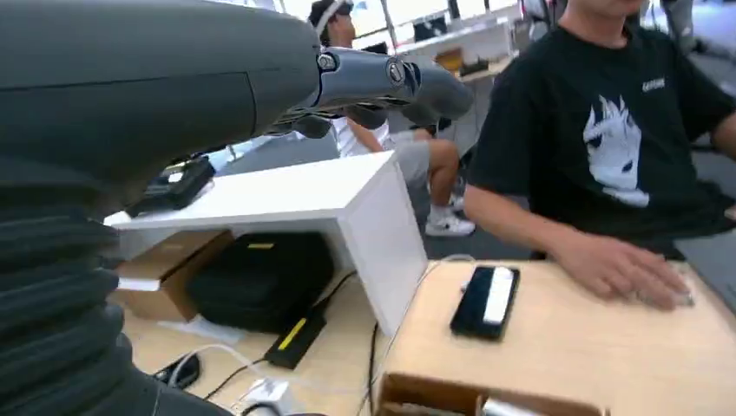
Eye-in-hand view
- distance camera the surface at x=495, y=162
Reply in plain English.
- Relative to the camera, the surface at x=495, y=162 sits at a depth of 77.3 cm.
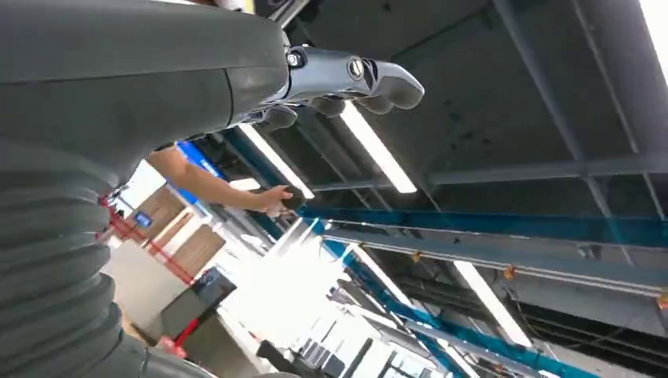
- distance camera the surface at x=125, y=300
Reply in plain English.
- Relative to the camera, the surface at x=125, y=300 sits at a depth of 163.3 cm.
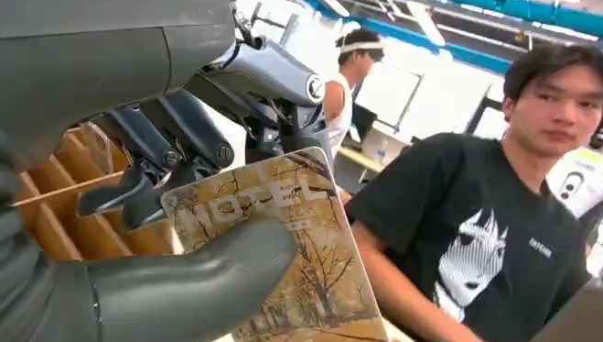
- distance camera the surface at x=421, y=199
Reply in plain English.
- Relative to the camera, the surface at x=421, y=199 sits at a depth of 75.0 cm.
